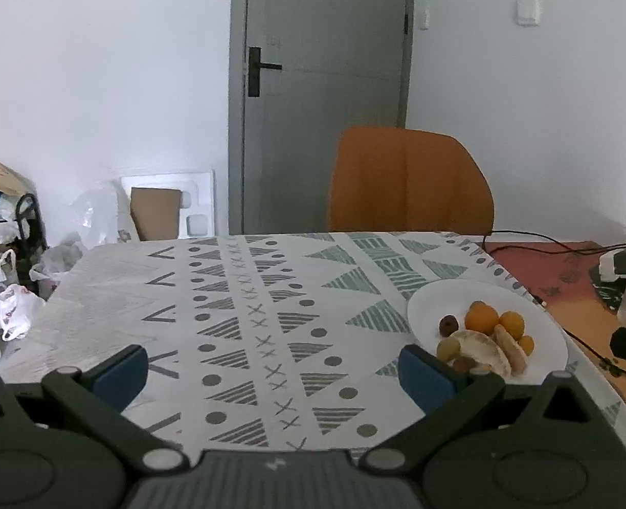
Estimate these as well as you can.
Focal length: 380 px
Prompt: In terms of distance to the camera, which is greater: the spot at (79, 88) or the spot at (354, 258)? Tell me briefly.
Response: The spot at (79, 88) lies farther out.

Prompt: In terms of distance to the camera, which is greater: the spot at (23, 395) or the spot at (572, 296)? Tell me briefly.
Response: The spot at (572, 296) lies farther out.

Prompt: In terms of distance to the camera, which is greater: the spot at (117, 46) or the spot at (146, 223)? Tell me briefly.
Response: The spot at (146, 223) lies farther out.

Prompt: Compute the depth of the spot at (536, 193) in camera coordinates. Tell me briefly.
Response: I'd say 1084 millimeters.

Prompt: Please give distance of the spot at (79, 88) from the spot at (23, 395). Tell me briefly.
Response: They're about 1865 millimeters apart.

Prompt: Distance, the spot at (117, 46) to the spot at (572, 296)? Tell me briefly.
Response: They're about 1877 millimeters apart.

